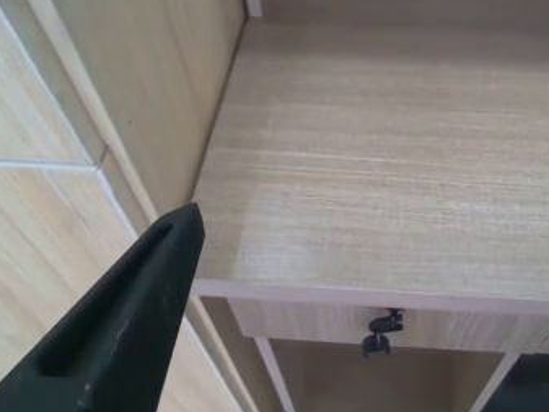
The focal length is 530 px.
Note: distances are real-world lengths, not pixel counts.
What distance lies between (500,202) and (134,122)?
0.926ft

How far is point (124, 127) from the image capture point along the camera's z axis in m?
0.344

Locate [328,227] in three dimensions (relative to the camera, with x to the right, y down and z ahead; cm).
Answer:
(4.3, 1.7, 42.0)

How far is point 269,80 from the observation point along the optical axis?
1.733ft

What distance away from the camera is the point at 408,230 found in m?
0.410

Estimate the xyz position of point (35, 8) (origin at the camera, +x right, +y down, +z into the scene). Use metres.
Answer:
(-0.108, -0.090, 0.270)

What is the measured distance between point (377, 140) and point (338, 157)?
4.0 centimetres

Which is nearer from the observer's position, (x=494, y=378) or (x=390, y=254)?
(x=390, y=254)

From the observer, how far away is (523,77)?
50.4 cm

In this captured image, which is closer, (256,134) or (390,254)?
(390,254)

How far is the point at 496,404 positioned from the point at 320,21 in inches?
31.83

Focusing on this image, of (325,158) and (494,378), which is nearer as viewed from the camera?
(325,158)

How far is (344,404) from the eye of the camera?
888 millimetres

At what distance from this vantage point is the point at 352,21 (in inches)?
22.61

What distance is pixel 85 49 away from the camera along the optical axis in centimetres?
29.9

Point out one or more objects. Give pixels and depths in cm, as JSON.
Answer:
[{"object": "drawer lock", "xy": [380, 331], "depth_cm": 42.1}]

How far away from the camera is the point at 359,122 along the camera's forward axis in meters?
0.485

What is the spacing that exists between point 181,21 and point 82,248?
0.184m
